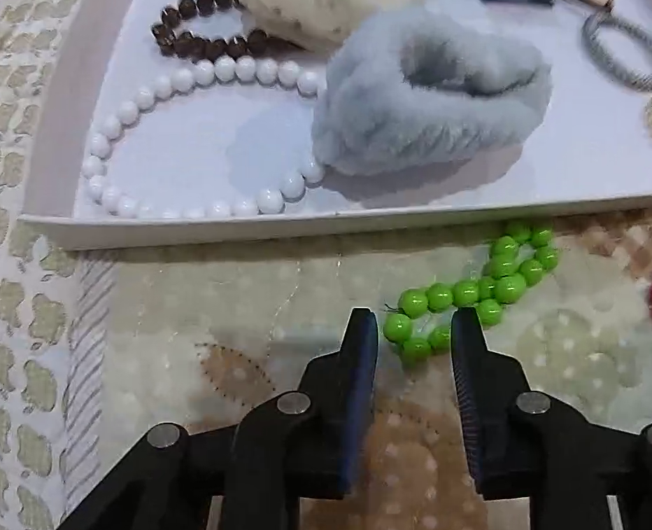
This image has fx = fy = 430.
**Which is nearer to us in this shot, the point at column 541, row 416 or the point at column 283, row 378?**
Going with the point at column 541, row 416.

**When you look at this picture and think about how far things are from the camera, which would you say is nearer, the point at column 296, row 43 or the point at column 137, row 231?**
That would be the point at column 137, row 231.

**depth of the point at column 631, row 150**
15.9 centimeters.

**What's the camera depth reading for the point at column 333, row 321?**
Roughly 14.4 centimeters.

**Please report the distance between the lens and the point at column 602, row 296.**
It's 14.4 centimeters away.

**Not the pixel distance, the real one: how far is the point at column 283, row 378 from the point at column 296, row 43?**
The distance is about 12.6 centimeters.

